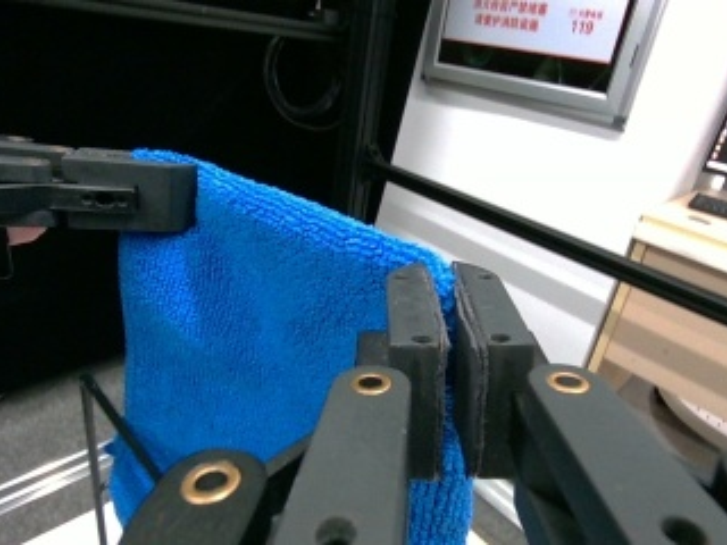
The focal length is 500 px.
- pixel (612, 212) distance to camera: 46 in.
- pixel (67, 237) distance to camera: 48 in.
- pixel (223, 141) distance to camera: 52 in.
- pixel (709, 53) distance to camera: 42 in.
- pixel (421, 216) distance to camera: 65 in.
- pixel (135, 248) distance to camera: 7 in.
